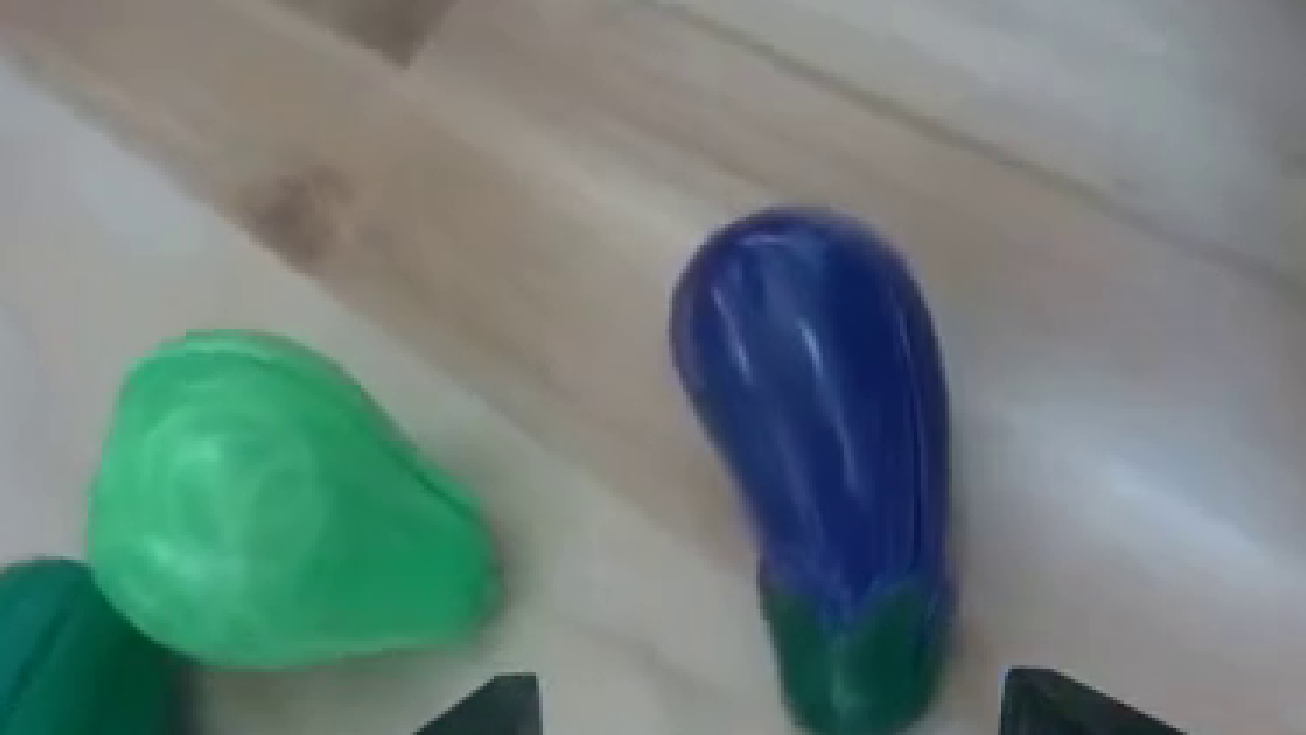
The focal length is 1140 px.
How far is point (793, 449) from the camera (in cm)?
14.4
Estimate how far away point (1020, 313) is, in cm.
16.9
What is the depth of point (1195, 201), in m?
0.164
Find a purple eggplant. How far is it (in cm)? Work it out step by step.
Position in the image: (821, 456)
Opposite edges: (759, 212), (923, 707)
Size in the image = sqrt((923 - 759)^2 + (707 - 212)^2) = 521 px
Physical size ≈ 7.0 cm
Depth = focal length * physical size / size in the image = 1140 * 7.0 / 521 = 15.3 cm
